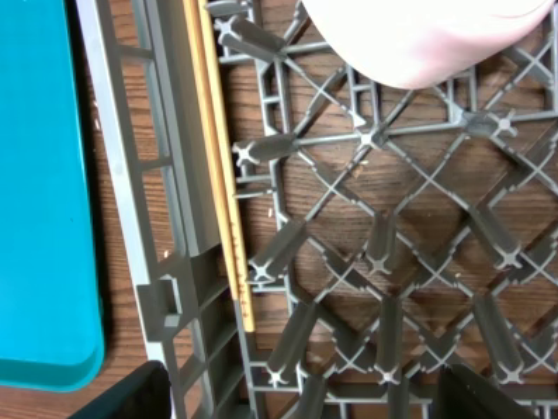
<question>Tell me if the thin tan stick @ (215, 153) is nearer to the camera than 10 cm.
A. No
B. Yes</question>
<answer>A</answer>
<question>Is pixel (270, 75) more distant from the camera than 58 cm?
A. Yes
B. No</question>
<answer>B</answer>
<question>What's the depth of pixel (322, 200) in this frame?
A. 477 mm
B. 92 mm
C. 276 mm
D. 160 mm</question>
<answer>C</answer>
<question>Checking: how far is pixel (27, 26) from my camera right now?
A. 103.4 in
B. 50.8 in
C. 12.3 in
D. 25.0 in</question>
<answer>C</answer>
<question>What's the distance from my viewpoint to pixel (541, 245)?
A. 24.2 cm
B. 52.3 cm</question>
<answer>A</answer>
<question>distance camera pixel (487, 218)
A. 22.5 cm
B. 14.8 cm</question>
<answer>A</answer>
